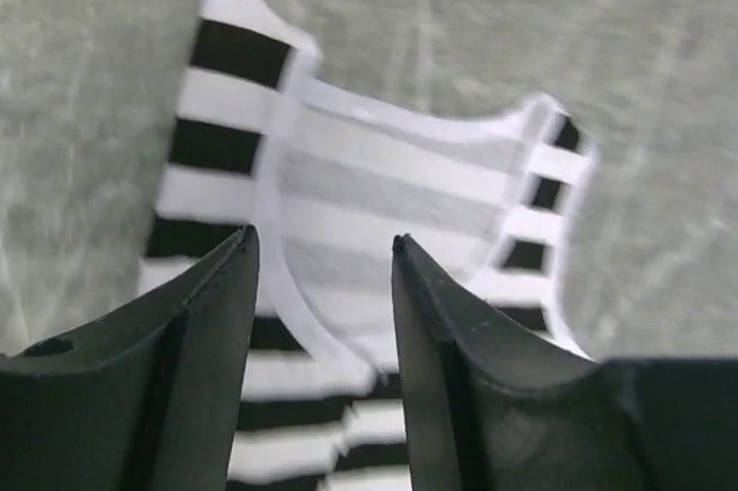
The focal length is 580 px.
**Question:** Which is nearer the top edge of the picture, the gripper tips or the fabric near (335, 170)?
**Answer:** the fabric near (335, 170)

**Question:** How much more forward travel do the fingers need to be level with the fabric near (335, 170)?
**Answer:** ~0.092 m

